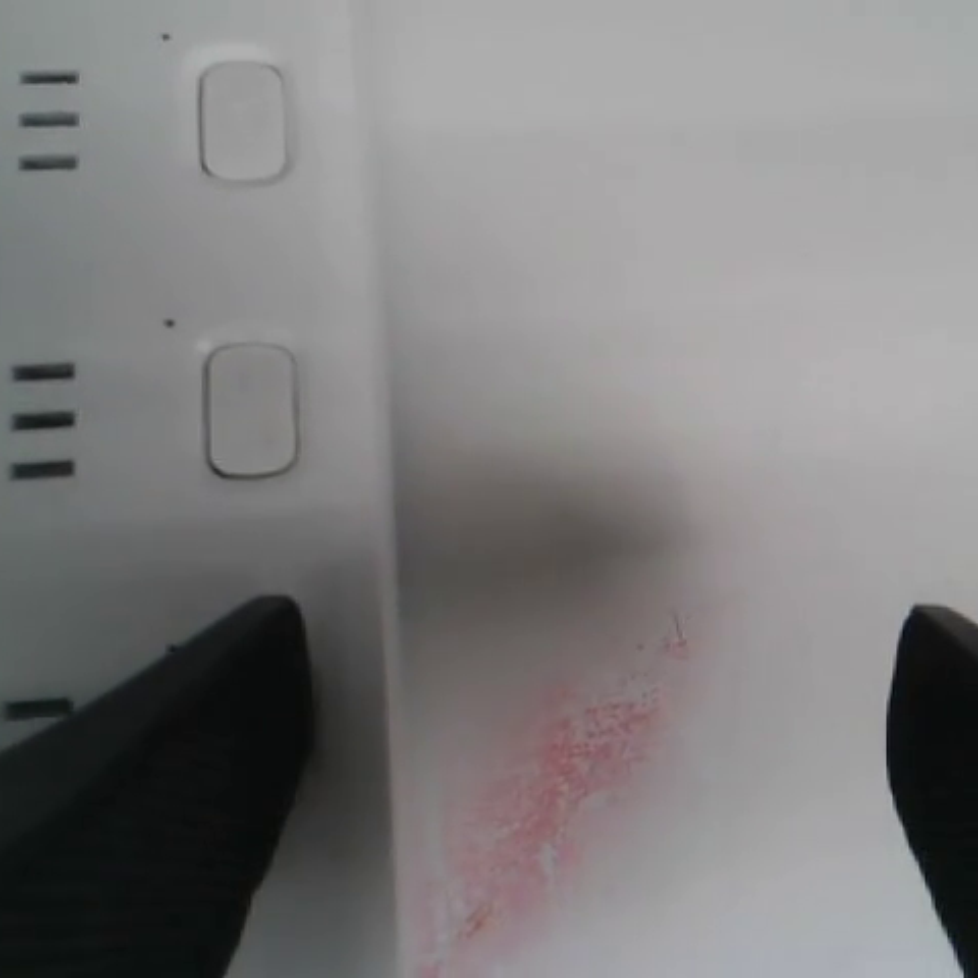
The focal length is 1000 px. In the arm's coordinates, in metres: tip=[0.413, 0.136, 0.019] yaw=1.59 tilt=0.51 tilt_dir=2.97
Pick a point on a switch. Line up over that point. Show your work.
Switch: pixel (251, 388)
Where the gripper would land: (568, 697)
Gap right in the image: about -0.044 m
Gap up in the image: about 0.042 m
Image right, in the arm's axes = (cos(yaw), sin(yaw)) = (cos(1.59), sin(1.59)) = (-0.019, 1.000)
Image up, in the arm's axes = (-sin(yaw), cos(yaw)) = (-1.000, -0.019)
Move = gap right * image right + gap up * image up = -0.044 * (-0.019, 1.000) + 0.042 * (-1.000, -0.019) = (-0.041, -0.045) m
New position = tip + move = (0.413, 0.136) + (-0.041, -0.045) = (0.372, 0.091) m
Distance to move = sqrt((-0.041)^2 + (-0.045)^2) = 0.061 m
Lined up to begin with (within 0.02 m)? 0.061 >= 0.02, so no
